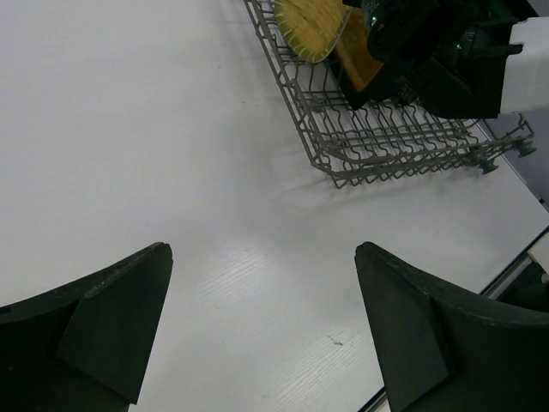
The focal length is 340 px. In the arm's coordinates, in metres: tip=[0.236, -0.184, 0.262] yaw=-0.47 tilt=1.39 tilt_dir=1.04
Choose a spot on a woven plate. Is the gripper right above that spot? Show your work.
Woven plate: at (311, 25)
Where the gripper would land: (202, 330)
Offset right in the picture ≈ 0.104 m
Offset up in the picture ≈ 0.403 m
Picture right, in the arm's axes = (cos(yaw), sin(yaw)) = (cos(-0.47), sin(-0.47)) = (0.892, -0.453)
Picture up, in the arm's axes = (-sin(yaw), cos(yaw)) = (0.453, 0.892)
Move = offset right · picture right + offset up · picture up = 0.104 · (0.892, -0.453) + 0.403 · (0.453, 0.892) = (0.275, 0.312) m
New position = tip + move = (0.236, -0.184) + (0.275, 0.312) = (0.511, 0.128) m
Length of the move = √(0.275² + 0.312²) = 0.416 m
Lined up (within 0.02 m)? 0.416 ≥ 0.02, so no
